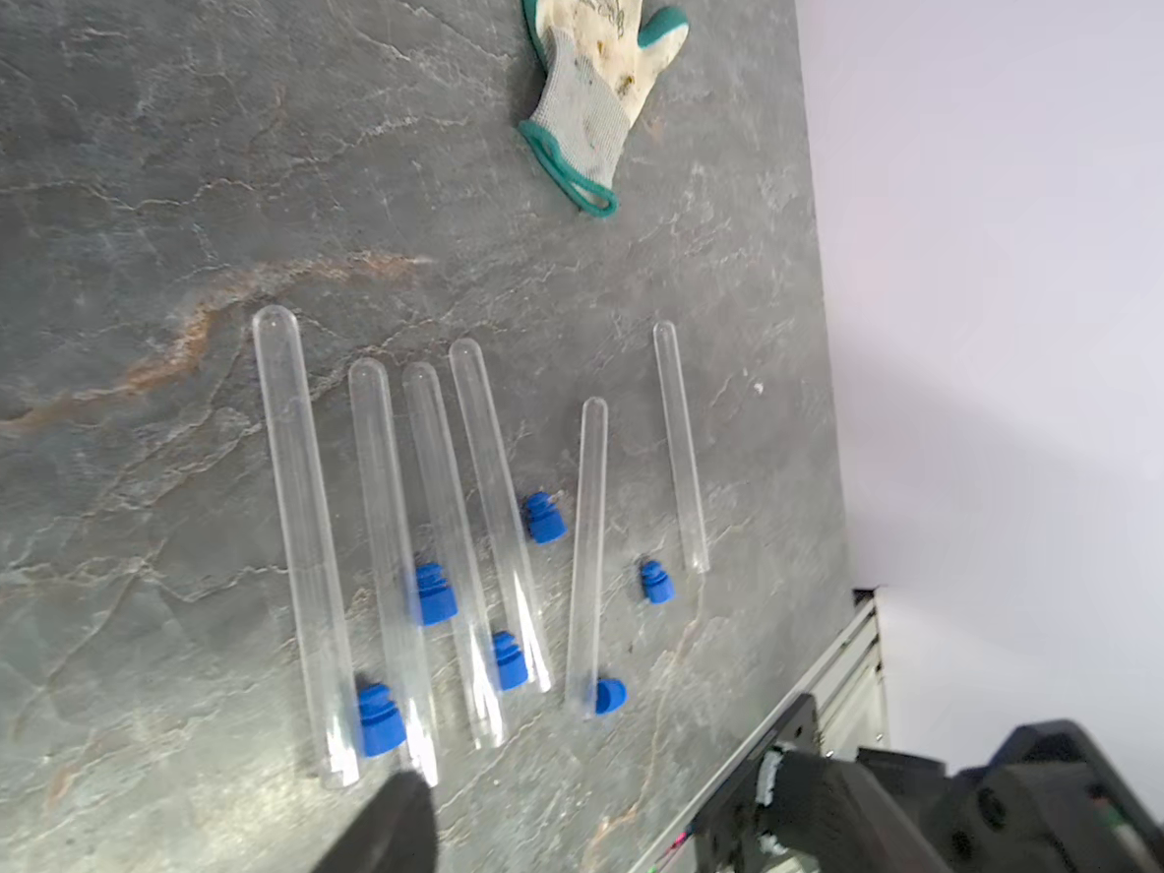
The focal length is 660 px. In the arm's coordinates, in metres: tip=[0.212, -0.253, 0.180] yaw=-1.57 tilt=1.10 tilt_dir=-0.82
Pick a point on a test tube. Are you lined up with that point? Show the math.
Test tube: at (274, 328)
Spot straight below the gripper: (150, 691)
Gap right in the image ≈ 0.020 m
Gap up in the image ≈ 0.104 m
Image right, in the arm's axes = (cos(yaw), sin(yaw)) = (cos(-1.57), sin(-1.57)) = (0.001, -1.000)
Image up, in the arm's axes = (-sin(yaw), cos(yaw)) = (1.000, 0.001)
Move = gap right × image right + gap up × image up = 0.020 × (0.001, -1.000) + 0.104 × (1.000, 0.001) = (0.104, -0.020) m
Goal = tip + move = (0.212, -0.253) + (0.104, -0.020) = (0.316, -0.273) m
Distance to move = √(0.104² + (-0.020)²) = 0.106 m
Lined up (within 0.02 m)? 0.106 ≥ 0.02, so no
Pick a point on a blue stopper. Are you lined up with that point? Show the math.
Blue stopper: at (542, 512)
Spot straight below the gripper: (150, 691)
Gap right in the image ≈ 0.150 m
Gap up in the image ≈ 0.055 m
Image right, in the arm's axes = (cos(yaw), sin(yaw)) = (cos(-1.57), sin(-1.57)) = (0.001, -1.000)
Image up, in the arm's axes = (-sin(yaw), cos(yaw)) = (1.000, 0.001)
Move = gap right × image right + gap up × image up = 0.150 × (0.001, -1.000) + 0.055 × (1.000, 0.001) = (0.055, -0.150) m
Goal = tip + move = (0.212, -0.253) + (0.055, -0.150) = (0.267, -0.403) m
Distance to move = √(0.055² + (-0.150)²) = 0.160 m
Lined up (within 0.02 m)? 0.160 ≥ 0.02, so no
